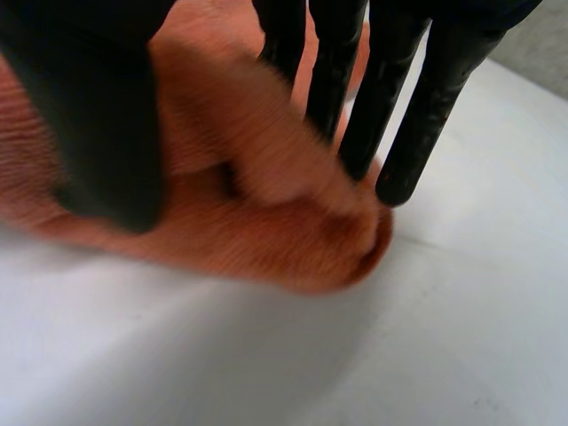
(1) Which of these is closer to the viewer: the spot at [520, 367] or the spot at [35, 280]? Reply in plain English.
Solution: The spot at [35, 280] sits closer.
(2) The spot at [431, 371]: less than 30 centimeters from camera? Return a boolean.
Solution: True
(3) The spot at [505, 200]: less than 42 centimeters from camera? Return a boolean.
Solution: True
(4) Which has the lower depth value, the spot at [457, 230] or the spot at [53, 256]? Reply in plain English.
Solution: The spot at [53, 256] is the nearer one.
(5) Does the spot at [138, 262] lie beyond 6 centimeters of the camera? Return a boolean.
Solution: True
